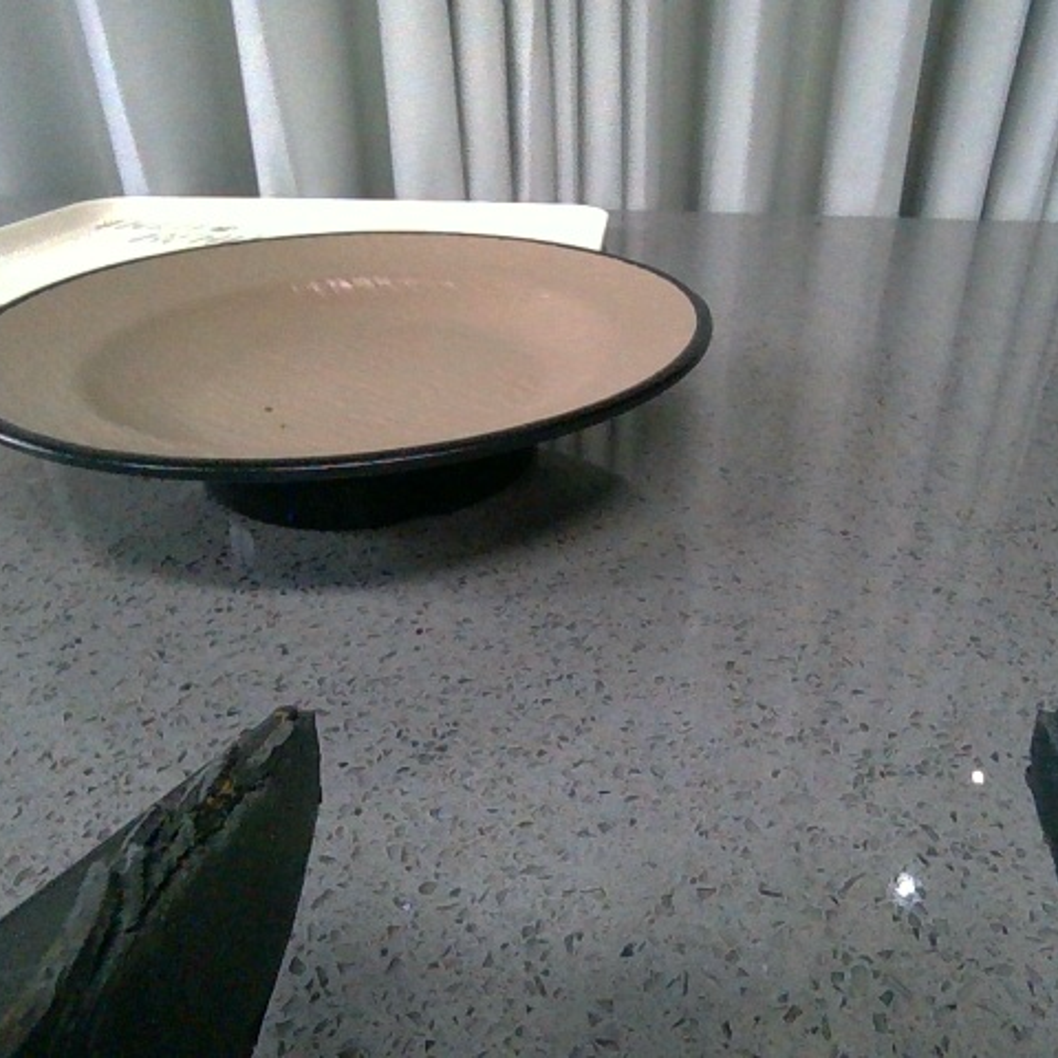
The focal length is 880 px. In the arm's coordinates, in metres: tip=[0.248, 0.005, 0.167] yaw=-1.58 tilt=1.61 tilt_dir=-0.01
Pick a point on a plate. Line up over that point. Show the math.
Plate: at (303, 358)
Where the gripper would land: (650, 1048)
Offset right in the picture ~ -0.114 m
Offset up in the picture ~ 0.241 m
Picture right, in the arm's axes = (cos(yaw), sin(yaw)) = (cos(-1.58), sin(-1.58)) = (-0.009, -1.000)
Picture up, in the arm's axes = (-sin(yaw), cos(yaw)) = (1.000, -0.009)
Move = offset right * picture right + offset up * picture up = -0.114 * (-0.009, -1.000) + 0.241 * (1.000, -0.009) = (0.242, 0.112) m
Target = tip + move = (0.248, 0.005) + (0.242, 0.112) = (0.490, 0.117) m
Length of the move = sqrt(0.242**2 + 0.112**2) = 0.267 m
Lined up already (within 0.02 m)? 0.267 >= 0.02, so no
